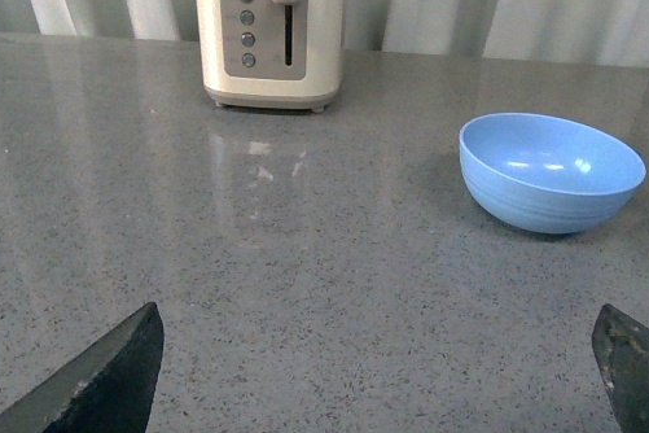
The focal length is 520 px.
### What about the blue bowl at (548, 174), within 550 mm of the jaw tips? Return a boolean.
true

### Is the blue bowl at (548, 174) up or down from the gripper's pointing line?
down

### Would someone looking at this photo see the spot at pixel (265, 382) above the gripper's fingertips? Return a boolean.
false

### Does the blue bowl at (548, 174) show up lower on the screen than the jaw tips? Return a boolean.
false

